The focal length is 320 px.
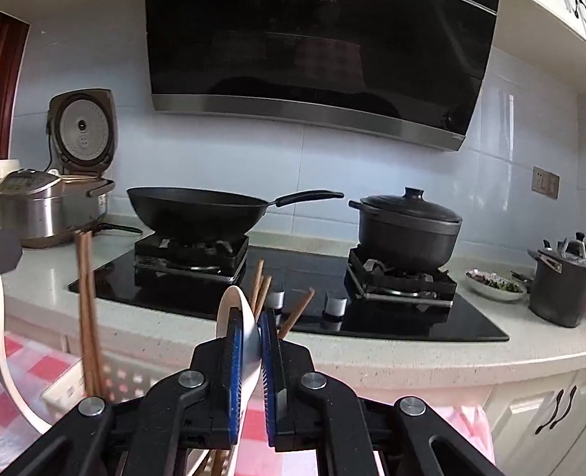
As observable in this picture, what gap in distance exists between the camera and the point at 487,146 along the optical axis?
918mm

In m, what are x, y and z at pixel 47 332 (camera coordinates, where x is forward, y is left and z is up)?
(0.391, 0.398, -0.158)

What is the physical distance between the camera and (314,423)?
7.0 centimetres

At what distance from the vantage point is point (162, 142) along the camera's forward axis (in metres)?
0.89

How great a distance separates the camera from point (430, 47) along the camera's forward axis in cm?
64.2

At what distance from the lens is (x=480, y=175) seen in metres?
0.94

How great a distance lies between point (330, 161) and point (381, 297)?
46.8 cm

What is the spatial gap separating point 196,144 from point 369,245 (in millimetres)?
591

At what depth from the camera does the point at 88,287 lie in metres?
0.22

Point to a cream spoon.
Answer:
(251, 334)

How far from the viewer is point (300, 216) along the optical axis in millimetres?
956

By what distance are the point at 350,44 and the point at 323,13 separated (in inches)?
4.05

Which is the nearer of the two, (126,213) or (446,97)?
(446,97)

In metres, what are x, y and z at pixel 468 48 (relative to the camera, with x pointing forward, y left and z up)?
(0.625, -0.476, 0.484)

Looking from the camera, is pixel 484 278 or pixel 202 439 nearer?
pixel 202 439

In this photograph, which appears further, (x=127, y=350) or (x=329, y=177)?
(x=329, y=177)

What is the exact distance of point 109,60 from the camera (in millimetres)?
819

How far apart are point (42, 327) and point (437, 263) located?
29.13 inches
